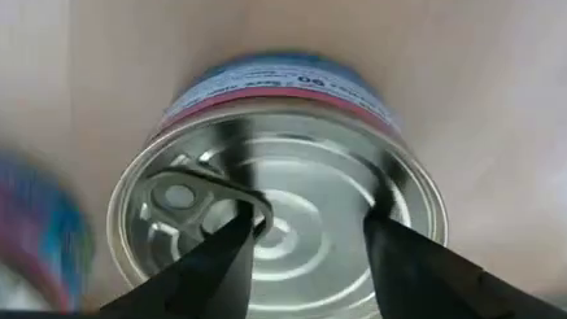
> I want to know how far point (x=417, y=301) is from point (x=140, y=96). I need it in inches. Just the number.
3.9
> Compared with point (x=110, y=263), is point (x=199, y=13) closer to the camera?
yes
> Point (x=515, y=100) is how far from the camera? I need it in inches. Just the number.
5.1
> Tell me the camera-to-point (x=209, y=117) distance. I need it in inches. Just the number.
4.0
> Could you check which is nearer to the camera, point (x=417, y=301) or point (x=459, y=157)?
point (x=417, y=301)
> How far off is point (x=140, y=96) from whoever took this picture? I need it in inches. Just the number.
5.1
